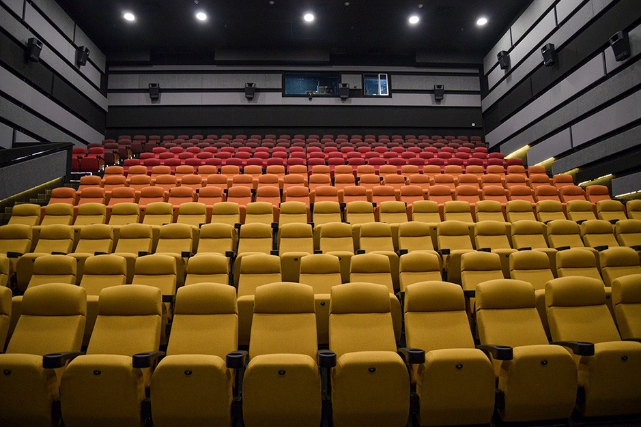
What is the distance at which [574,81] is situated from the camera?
566 centimetres

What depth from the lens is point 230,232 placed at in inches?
118

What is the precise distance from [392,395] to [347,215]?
221 centimetres

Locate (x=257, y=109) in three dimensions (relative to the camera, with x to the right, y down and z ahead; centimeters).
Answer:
(-144, -236, 853)

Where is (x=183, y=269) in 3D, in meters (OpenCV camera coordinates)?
(-0.94, 0.39, 2.59)

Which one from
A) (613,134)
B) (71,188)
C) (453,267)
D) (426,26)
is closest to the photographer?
(453,267)

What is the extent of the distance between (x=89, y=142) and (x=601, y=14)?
9050 millimetres

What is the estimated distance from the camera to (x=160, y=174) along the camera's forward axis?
4958 millimetres

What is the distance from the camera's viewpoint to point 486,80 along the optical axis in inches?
335

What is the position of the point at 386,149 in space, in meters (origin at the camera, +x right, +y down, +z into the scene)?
(1.19, -1.17, 6.78)

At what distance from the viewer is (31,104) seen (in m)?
6.08

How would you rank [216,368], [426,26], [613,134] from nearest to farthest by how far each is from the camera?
[216,368], [613,134], [426,26]

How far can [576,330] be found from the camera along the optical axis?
1777 mm

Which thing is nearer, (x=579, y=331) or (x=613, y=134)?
(x=579, y=331)

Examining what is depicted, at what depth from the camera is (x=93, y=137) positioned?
785cm

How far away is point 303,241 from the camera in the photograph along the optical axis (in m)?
2.94

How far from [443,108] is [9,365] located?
877cm

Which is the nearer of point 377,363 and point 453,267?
point 377,363

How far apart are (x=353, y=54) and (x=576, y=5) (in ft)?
14.6

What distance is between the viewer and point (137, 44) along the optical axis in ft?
27.6

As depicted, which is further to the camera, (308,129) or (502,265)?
(308,129)

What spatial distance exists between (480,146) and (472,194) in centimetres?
437

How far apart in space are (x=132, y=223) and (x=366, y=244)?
203 cm
